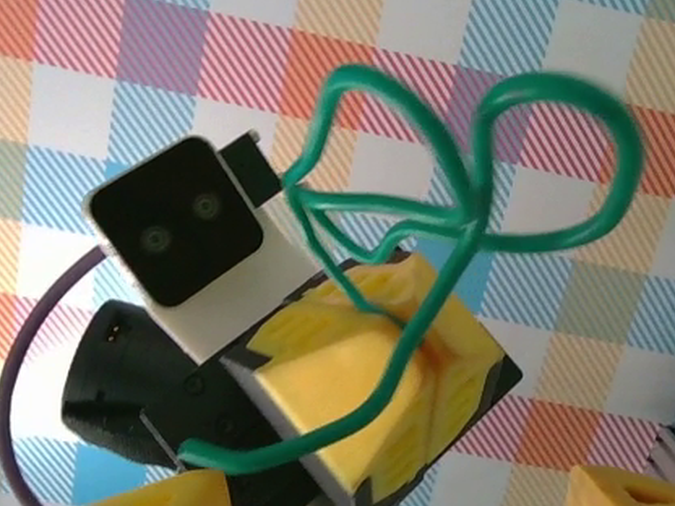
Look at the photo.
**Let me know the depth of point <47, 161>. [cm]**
It's roughly 71.7 cm from the lens.

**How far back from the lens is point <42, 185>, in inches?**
Its depth is about 28.5 in.

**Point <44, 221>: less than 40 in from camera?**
yes

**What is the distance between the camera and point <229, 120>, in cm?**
The camera is 68.9 cm from point <229, 120>.

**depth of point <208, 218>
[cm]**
20.1 cm.

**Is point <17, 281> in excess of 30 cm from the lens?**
yes

